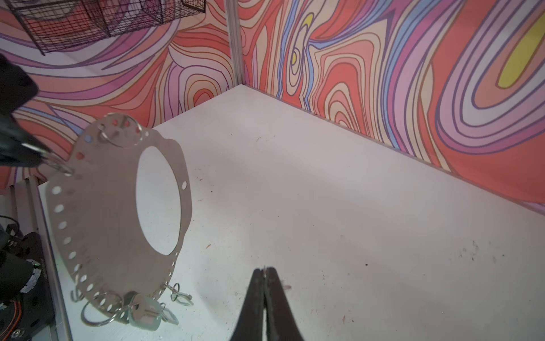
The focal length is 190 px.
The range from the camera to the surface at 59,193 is 9.9 cm.
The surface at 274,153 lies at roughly 52.7 cm from the camera.
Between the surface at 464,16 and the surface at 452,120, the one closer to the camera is the surface at 464,16.
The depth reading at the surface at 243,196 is 43.5 cm.
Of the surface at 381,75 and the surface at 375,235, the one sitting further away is the surface at 381,75.
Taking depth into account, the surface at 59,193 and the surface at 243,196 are 34.4 cm apart.
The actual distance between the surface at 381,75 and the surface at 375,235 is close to 37.6 cm.
